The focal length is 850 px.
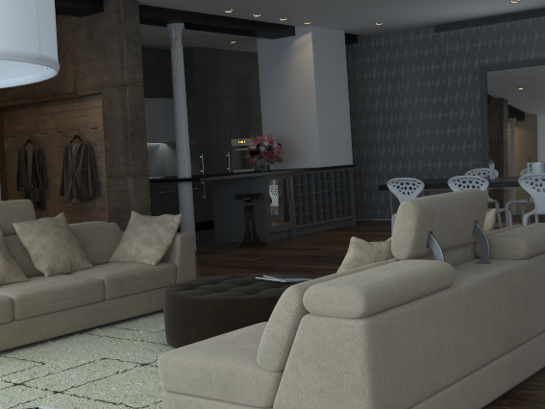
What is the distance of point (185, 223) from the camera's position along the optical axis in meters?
10.7

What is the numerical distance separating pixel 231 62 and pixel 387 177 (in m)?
3.26

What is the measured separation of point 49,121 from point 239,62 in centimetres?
516

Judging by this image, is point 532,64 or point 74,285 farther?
point 532,64

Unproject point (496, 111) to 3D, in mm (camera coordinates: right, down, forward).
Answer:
(3239, -1359, 12703)

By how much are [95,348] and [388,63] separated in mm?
9411

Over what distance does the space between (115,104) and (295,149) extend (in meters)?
3.92

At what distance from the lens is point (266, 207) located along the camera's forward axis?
37.5ft

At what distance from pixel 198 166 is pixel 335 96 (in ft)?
8.35

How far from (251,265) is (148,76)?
5285 mm

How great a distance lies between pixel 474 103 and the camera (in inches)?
510

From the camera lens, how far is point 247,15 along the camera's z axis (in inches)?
434

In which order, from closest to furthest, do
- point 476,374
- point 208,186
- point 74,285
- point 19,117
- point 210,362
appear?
1. point 210,362
2. point 476,374
3. point 74,285
4. point 19,117
5. point 208,186

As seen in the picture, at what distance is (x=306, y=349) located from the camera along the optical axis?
314 cm

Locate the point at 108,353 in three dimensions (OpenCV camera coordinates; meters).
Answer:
(-1.00, 0.91, 5.21)

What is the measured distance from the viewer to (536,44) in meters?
12.4

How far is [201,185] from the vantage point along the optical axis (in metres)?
13.8

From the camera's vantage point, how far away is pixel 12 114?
10604 millimetres

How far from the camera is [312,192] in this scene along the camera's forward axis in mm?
12391

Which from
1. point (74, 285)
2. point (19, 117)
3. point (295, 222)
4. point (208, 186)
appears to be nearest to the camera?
point (74, 285)

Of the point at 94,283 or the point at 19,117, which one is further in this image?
the point at 19,117

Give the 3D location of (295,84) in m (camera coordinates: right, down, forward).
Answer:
(0.34, -1.78, 12.57)
